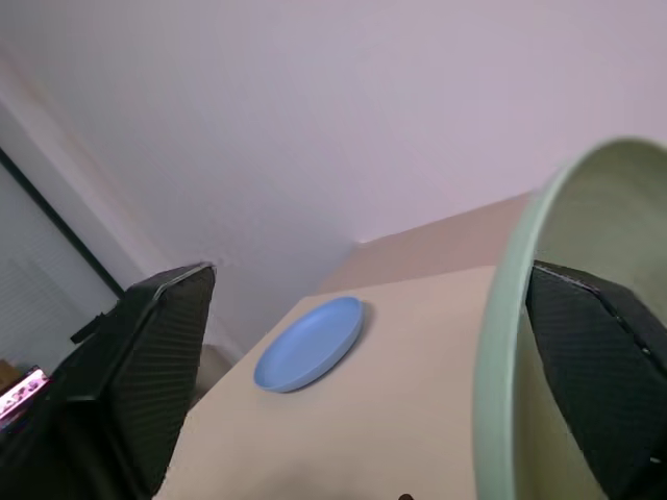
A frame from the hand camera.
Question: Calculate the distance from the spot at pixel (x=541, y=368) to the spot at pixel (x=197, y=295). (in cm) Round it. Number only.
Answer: 8

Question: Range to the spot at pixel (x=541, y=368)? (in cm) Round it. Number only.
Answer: 9

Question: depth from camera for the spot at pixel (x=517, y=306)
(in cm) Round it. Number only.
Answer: 9

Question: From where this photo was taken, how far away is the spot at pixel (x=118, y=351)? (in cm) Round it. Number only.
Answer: 6

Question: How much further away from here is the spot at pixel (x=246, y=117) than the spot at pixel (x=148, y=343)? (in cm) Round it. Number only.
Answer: 83

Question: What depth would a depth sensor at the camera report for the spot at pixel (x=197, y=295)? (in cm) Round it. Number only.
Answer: 9

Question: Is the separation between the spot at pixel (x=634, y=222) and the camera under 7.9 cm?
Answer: No

